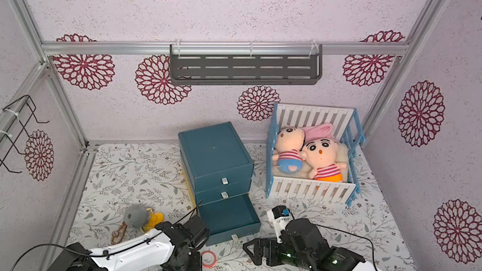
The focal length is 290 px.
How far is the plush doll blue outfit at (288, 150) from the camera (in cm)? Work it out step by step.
Physical size: about 17.1 cm
Opposite edges: (286, 173), (291, 126)
Size in the image = sqrt((291 - 286)^2 + (173 - 126)^2) = 47 px
Distance from the camera = focal length * physical size / size in the image = 290 * 17.1 / 47 = 105.5 cm
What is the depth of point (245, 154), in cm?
89.9
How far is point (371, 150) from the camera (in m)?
1.224
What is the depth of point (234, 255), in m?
0.928
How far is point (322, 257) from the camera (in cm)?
63.1
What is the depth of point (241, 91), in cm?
110.8
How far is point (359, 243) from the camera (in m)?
0.952
